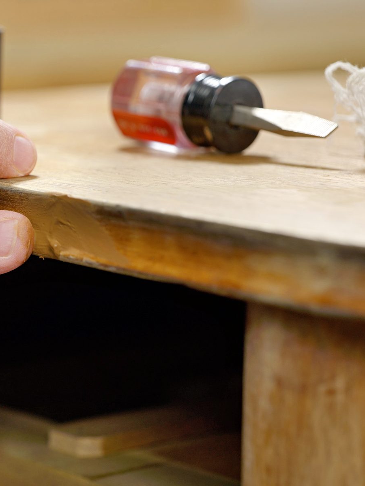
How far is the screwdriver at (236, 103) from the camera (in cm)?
83.1
